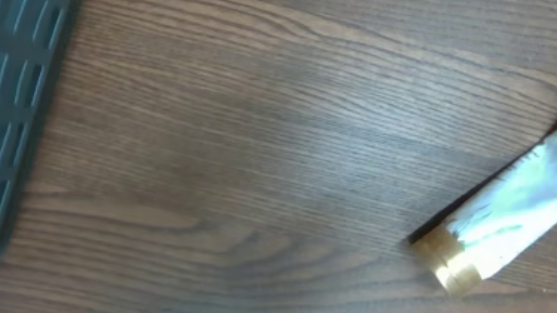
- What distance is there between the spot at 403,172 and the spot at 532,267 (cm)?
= 12.6
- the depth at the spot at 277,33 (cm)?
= 35.4
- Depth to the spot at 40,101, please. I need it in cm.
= 34.6
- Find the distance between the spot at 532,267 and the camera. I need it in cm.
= 34.4
